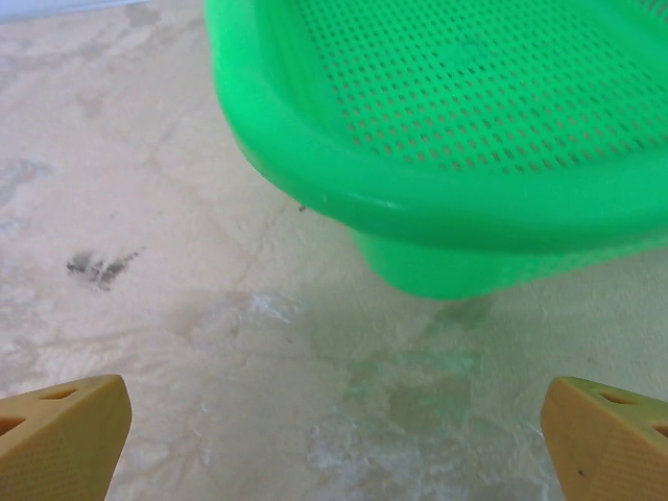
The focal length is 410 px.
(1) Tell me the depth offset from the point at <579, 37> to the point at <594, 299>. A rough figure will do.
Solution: About -92 mm
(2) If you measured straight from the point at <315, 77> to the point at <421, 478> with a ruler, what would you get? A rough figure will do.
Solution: About 216 mm
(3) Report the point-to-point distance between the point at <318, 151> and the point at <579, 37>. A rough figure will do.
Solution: About 257 mm
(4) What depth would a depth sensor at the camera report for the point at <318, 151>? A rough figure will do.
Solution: About 77 mm
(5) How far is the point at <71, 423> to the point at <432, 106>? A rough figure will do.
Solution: About 215 mm
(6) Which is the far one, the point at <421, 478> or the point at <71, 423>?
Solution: The point at <421, 478>
